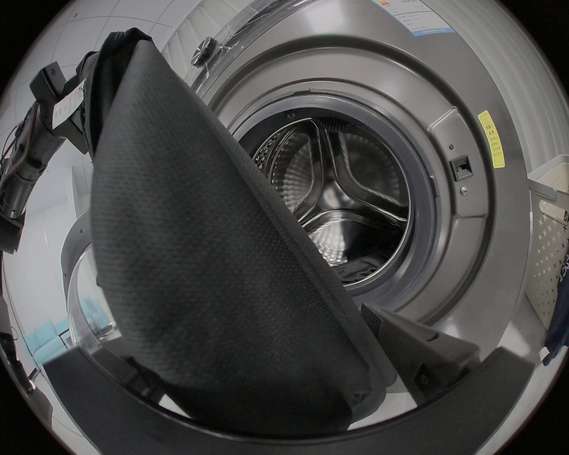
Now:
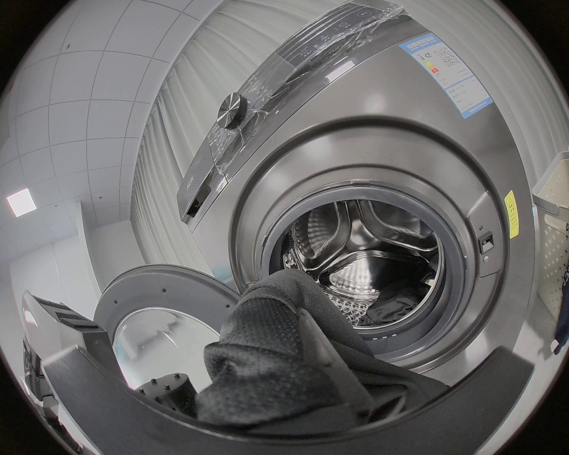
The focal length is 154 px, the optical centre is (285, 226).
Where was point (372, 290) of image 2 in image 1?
[345, 260]
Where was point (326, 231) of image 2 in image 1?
[300, 188]
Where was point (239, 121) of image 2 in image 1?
[207, 59]
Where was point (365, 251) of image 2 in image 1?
[338, 211]
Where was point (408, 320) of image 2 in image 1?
[370, 280]
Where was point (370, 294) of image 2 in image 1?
[341, 261]
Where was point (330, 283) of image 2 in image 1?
hidden
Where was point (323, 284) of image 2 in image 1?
hidden
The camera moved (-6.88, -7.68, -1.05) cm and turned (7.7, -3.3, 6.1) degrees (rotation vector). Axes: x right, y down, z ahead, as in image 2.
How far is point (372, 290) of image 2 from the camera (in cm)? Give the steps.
In image 1: (345, 260)
Lens distortion: too large to triangulate
Estimated depth ≈ 45.7 cm
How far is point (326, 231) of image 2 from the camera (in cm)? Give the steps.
In image 1: (300, 188)
Lens distortion: small
Without the rotation = (300, 188) rotated by (-7.7, 3.3, -6.1) degrees = (306, 207)
Shift in y = 207 − 231 = -24 px
Pixels from centre = 207 − 226 = -19 px
Depth = (focal length × move down − pixels from centre × move ahead) ÷ shift = (154 × (-7.68) − (-19) × (-1.05)) ÷ (-24) = (-1182.72 − 19.95) ÷ (-24) = -1202.67 ÷ (-24) = 50.1 cm
